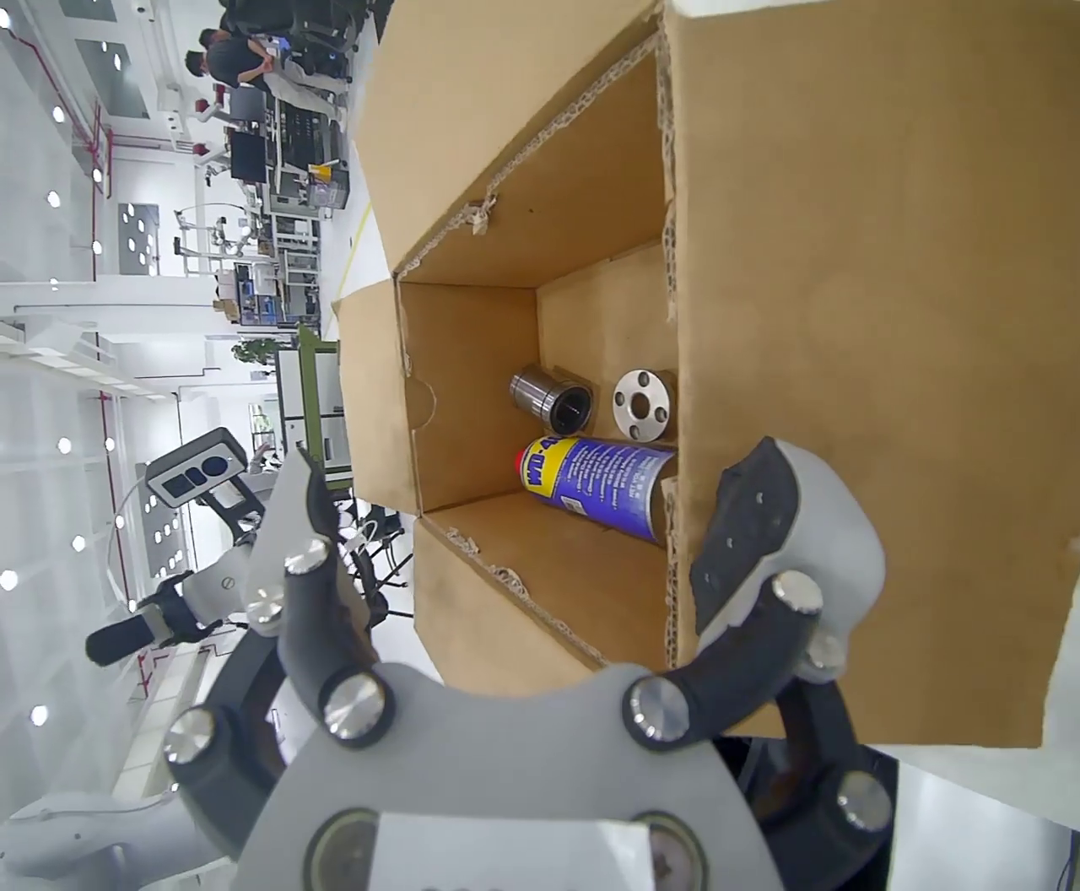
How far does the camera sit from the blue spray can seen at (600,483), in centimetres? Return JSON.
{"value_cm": 29.5}
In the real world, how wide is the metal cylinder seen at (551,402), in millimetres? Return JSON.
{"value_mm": 41}
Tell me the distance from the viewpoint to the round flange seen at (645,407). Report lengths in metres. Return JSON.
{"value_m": 0.318}
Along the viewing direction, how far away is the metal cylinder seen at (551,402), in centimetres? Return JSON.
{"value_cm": 36.0}
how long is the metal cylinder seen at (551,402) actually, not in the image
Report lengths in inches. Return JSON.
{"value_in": 3.3}
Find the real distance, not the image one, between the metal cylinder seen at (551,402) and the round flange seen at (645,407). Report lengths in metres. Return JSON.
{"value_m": 0.084}
